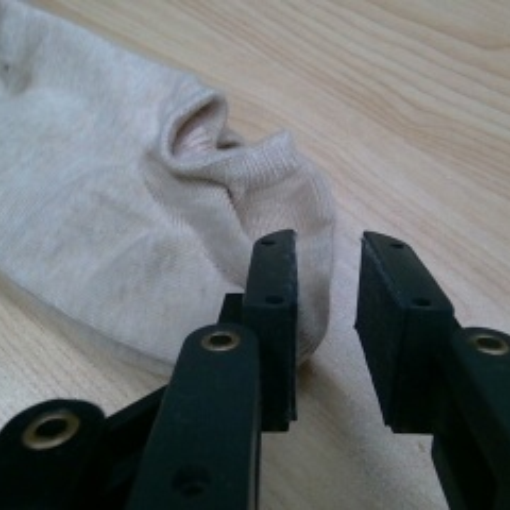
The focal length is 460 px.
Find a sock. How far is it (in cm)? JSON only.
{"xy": [60, 143], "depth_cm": 14.1}
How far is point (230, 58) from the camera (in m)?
0.193
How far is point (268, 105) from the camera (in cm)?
17.9
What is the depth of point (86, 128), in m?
0.143
